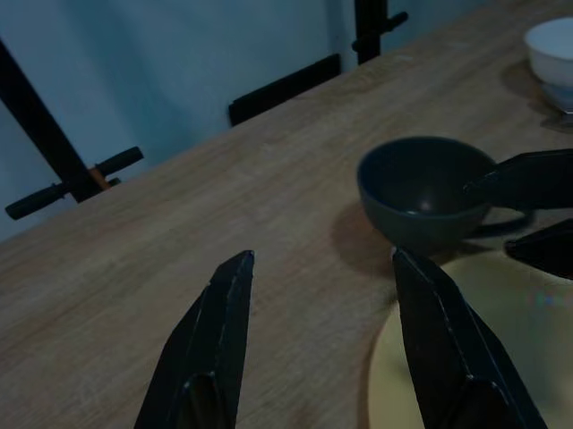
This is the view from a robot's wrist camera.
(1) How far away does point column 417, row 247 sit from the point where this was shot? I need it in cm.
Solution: 25.4 centimeters
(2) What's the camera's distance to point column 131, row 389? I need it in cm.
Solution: 23.3 centimeters
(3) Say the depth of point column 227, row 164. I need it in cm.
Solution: 41.2 centimeters
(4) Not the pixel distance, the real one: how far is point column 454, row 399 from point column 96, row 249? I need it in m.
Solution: 0.339 meters
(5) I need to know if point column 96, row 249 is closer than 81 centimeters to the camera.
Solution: Yes
